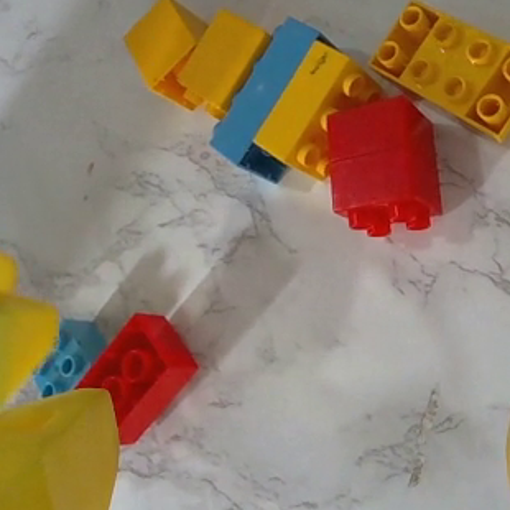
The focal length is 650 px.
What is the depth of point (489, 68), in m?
0.231
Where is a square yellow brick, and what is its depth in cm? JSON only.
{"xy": [231, 46], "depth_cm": 28.0}
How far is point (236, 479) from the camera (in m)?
0.260
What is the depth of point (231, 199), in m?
0.298
